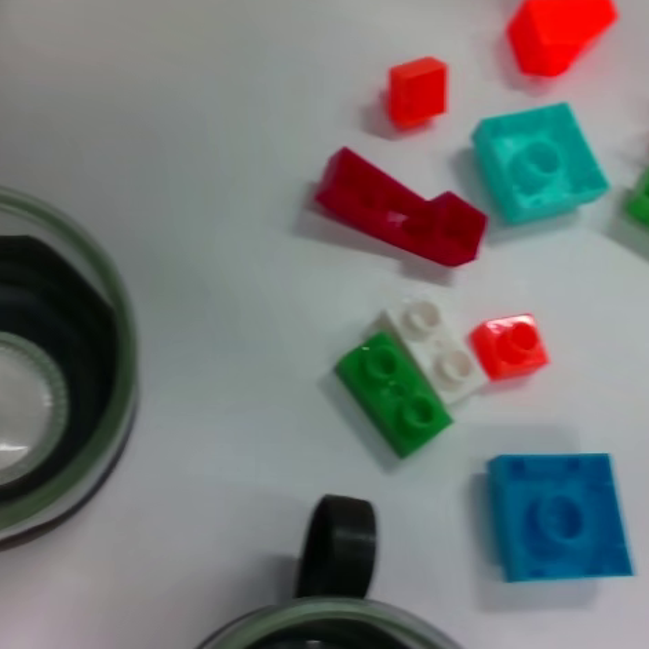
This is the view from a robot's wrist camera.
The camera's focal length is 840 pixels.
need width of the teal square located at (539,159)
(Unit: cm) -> 3.4
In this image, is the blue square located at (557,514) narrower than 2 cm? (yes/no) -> No
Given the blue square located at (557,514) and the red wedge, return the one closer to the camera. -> blue square
